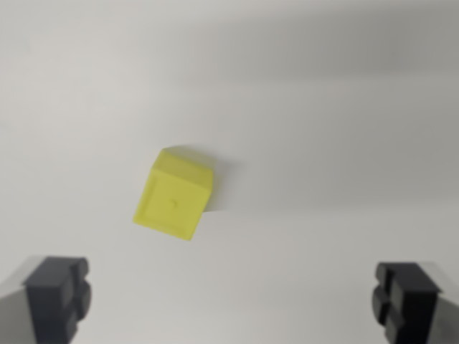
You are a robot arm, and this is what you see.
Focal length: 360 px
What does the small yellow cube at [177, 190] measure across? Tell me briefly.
Looks like 5 cm.
